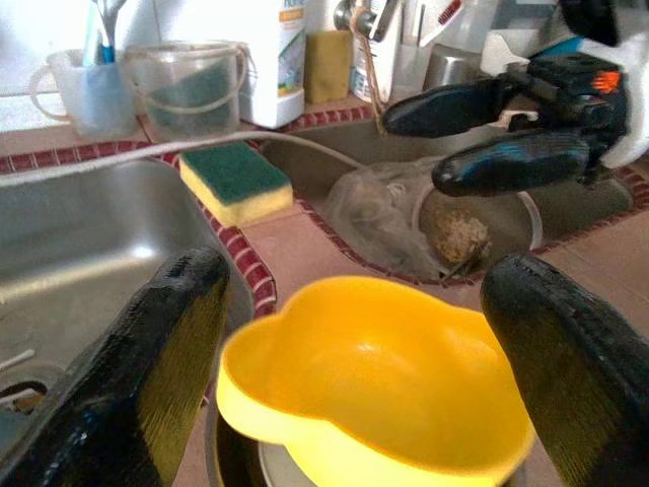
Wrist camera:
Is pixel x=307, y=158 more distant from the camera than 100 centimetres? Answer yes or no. No
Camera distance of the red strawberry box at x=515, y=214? Can't see any red strawberry box
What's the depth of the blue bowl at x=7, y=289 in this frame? No blue bowl in this image
